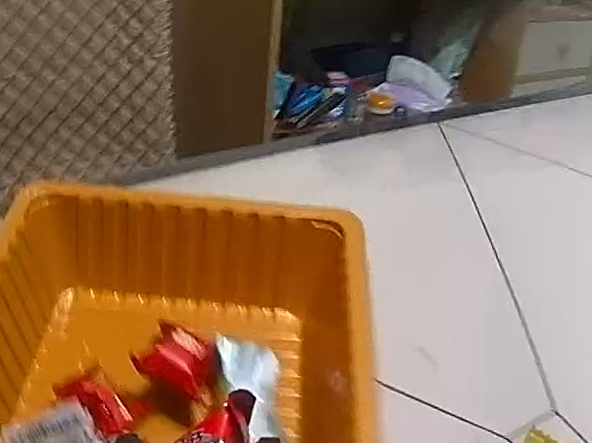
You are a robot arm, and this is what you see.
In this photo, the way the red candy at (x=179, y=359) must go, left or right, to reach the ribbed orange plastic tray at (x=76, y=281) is left.
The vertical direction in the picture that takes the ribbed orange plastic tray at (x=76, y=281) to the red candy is down.
